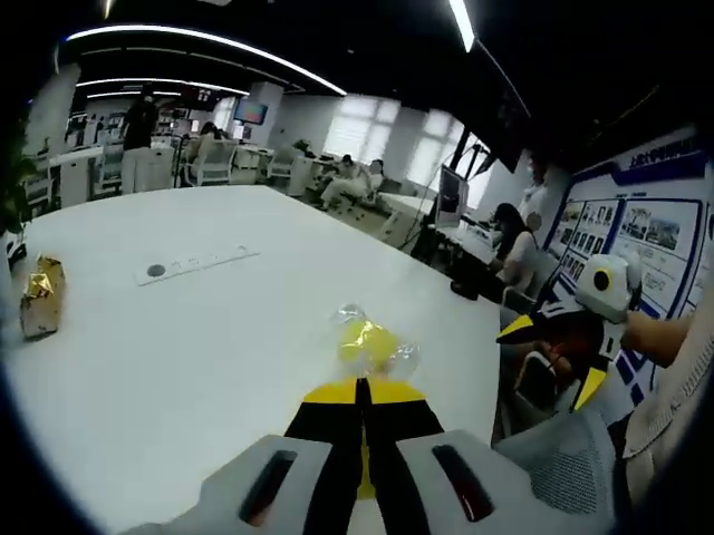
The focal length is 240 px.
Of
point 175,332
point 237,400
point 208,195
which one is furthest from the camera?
point 208,195

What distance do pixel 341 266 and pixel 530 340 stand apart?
0.446 metres

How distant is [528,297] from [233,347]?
73.22 inches

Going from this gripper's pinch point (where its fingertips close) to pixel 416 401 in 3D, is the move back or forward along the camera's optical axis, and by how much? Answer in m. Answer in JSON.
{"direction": "back", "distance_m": 0.048}

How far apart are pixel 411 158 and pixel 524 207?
3.336 metres

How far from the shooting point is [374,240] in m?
0.842

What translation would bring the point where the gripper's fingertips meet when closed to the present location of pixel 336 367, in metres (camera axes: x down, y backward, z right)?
(0.086, -0.179, -0.032)

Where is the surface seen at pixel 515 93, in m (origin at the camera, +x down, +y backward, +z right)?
(-0.766, -0.650, 0.676)

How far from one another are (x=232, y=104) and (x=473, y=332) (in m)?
7.201

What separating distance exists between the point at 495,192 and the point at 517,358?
4004 millimetres

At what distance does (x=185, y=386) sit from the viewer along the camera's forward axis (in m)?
0.187

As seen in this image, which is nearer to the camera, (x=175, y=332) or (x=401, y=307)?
(x=175, y=332)

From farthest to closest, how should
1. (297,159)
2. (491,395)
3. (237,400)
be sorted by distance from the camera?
(297,159) → (491,395) → (237,400)

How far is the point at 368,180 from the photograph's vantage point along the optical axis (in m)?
3.853

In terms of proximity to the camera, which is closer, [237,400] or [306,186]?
[237,400]

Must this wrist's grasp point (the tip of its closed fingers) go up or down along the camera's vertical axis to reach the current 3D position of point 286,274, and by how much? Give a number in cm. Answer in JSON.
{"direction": "up", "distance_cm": 3.6}

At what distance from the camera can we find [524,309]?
1.355 m

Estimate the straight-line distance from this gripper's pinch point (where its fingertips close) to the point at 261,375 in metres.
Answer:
0.193

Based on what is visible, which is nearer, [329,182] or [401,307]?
[401,307]

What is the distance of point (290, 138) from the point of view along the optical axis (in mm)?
5564

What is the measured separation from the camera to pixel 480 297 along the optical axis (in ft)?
2.289

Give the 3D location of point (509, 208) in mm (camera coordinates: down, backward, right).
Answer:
(-451, -1524, 1134)

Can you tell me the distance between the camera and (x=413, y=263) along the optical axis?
762 mm

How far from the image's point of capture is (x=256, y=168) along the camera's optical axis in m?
3.819

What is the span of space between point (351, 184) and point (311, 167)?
1.040 metres

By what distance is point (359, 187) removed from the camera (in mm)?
3807

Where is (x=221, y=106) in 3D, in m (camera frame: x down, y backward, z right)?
(-4.325, -4.390, -3.767)
